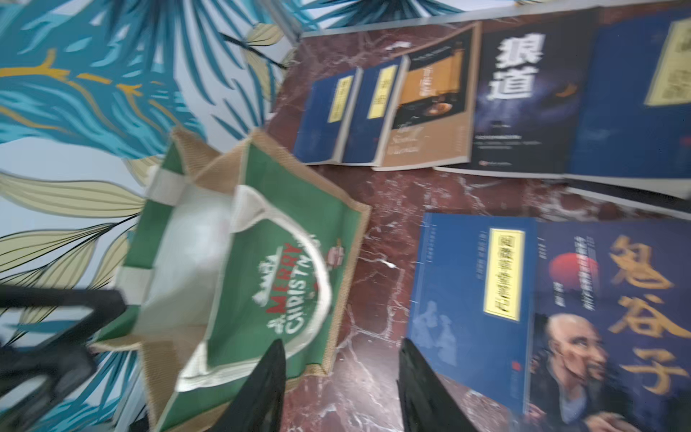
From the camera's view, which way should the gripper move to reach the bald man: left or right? Right.
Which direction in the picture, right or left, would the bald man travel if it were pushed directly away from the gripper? Right.
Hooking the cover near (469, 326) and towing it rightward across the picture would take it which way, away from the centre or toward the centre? Away from the centre.
